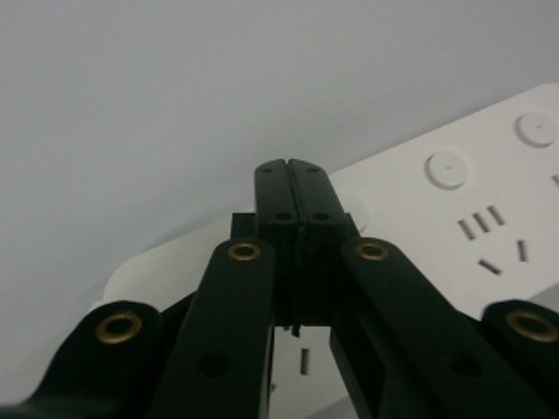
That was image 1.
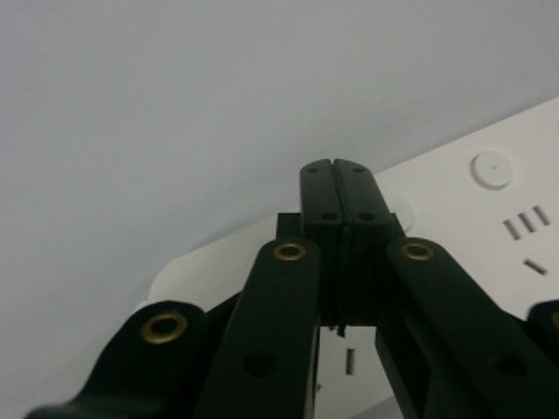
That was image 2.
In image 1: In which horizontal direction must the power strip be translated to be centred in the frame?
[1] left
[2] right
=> 1
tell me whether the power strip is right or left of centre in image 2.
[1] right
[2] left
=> 1
